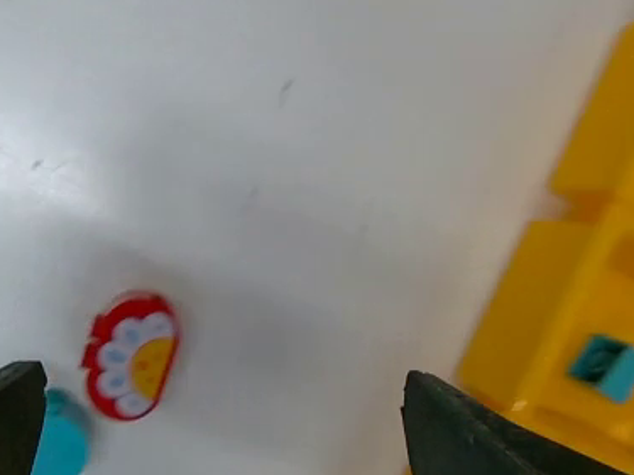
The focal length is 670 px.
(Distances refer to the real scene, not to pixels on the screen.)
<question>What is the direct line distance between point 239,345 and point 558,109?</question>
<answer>~225 millimetres</answer>
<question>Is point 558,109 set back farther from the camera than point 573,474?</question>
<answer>yes</answer>
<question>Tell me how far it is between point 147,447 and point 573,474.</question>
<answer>~303 millimetres</answer>
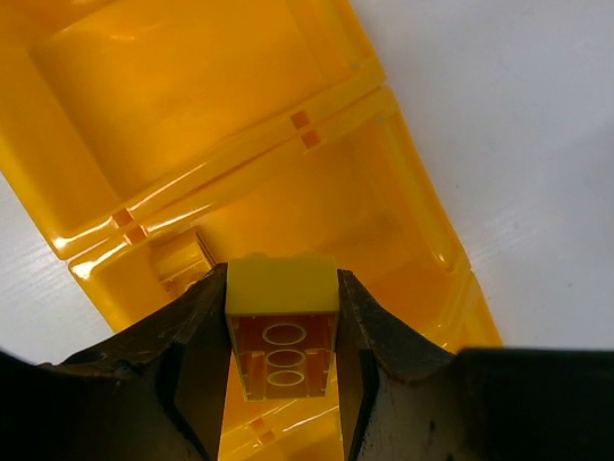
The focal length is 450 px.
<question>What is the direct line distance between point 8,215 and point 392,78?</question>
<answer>~244 millimetres</answer>
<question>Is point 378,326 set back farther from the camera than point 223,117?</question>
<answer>no</answer>
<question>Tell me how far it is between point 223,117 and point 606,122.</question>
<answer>~248 millimetres</answer>
